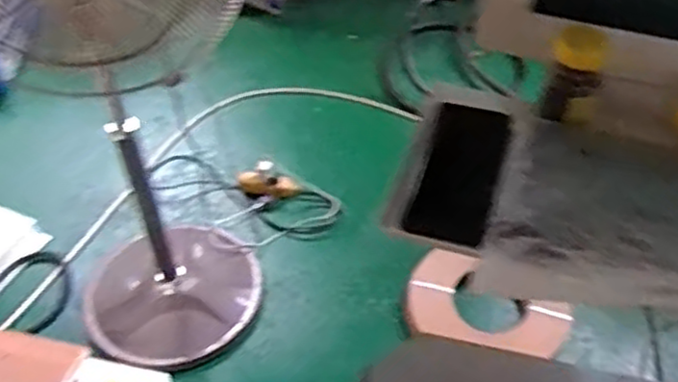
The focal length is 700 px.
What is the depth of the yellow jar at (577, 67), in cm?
68.0
